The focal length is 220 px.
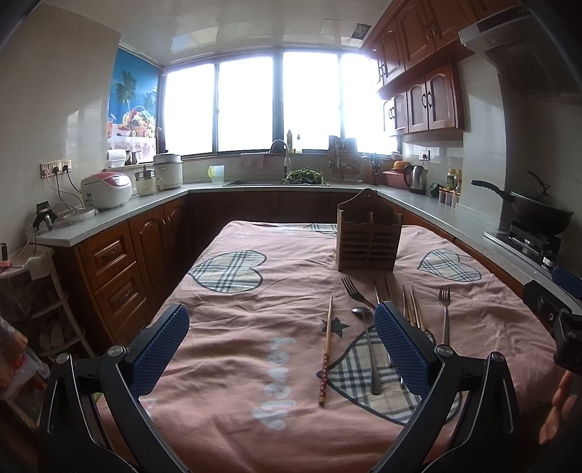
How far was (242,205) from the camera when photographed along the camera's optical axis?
5.330 ft

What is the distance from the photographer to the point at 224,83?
77.90 inches

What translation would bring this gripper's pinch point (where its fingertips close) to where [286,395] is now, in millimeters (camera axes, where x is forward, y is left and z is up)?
(81, -8, -143)

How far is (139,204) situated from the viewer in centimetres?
111.9

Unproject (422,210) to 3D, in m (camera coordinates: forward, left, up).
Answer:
(0.919, -0.684, 0.138)

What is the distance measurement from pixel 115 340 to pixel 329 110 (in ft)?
8.420

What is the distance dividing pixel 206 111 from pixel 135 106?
80.2 centimetres

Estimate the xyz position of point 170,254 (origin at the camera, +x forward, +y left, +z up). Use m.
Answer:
(1.411, 0.748, -0.105)

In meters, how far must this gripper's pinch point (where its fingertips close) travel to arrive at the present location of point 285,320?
0.228

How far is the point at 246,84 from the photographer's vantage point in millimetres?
1978

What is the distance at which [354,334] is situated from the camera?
309 mm

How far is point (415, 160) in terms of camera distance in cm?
177.0

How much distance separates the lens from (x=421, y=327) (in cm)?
29.5

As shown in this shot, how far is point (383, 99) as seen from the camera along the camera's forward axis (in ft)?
5.585

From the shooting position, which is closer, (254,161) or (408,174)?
(408,174)

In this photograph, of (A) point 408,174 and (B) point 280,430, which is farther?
(A) point 408,174

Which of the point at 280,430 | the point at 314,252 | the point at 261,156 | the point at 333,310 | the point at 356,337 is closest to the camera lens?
the point at 280,430

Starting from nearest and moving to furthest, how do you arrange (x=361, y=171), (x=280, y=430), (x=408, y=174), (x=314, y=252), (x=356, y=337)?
(x=280, y=430), (x=356, y=337), (x=314, y=252), (x=408, y=174), (x=361, y=171)

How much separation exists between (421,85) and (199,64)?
2231 mm

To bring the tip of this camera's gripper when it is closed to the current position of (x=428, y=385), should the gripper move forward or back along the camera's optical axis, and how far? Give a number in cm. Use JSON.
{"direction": "back", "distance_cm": 7.9}

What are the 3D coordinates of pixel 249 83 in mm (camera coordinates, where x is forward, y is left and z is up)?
(1972, 324, 1658)

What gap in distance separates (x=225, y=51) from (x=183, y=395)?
9.085 feet

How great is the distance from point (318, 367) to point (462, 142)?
1.664 m

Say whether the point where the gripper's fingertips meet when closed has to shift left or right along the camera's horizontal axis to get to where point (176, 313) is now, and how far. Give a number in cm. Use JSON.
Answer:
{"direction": "left", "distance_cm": 4.8}

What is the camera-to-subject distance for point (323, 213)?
5.294 feet

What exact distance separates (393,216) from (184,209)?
1.492 metres
